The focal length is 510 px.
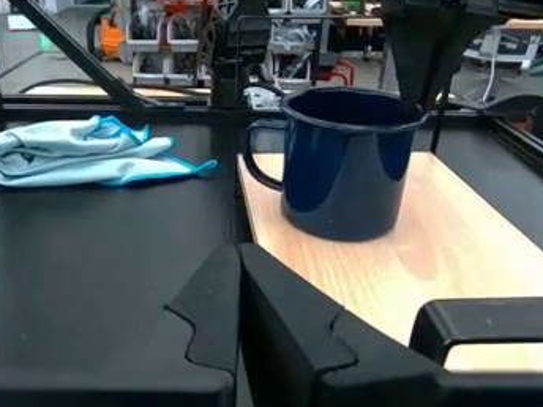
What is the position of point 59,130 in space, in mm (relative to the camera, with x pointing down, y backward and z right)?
(-81, -537, -235)

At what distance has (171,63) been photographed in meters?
2.413

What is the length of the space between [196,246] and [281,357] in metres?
0.376

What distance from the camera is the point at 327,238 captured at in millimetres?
383

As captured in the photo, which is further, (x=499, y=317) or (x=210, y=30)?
(x=210, y=30)

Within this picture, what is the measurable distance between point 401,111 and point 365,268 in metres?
0.123

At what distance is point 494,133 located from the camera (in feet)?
2.475

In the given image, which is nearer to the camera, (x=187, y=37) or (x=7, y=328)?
(x=7, y=328)

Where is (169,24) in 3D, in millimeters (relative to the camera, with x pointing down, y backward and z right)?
(-837, -2316, -475)

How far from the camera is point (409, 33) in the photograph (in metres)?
0.373

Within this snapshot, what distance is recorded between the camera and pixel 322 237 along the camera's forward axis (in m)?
0.384

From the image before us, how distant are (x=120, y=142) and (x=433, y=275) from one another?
35.5cm

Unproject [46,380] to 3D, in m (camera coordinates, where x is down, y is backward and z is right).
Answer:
(0.012, -0.034, -0.015)

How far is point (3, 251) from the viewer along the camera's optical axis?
16.19 inches

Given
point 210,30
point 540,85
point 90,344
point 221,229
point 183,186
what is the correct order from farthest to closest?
point 540,85 → point 210,30 → point 183,186 → point 221,229 → point 90,344

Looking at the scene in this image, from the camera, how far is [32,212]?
0.471 meters

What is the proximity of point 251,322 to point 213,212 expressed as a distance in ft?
1.365

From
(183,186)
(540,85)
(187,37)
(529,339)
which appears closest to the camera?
(529,339)

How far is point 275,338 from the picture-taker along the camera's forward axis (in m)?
0.077

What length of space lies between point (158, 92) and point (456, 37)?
0.538 meters

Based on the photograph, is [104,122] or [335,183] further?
[104,122]

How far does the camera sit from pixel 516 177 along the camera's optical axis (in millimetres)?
623

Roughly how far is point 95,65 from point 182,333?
711 millimetres
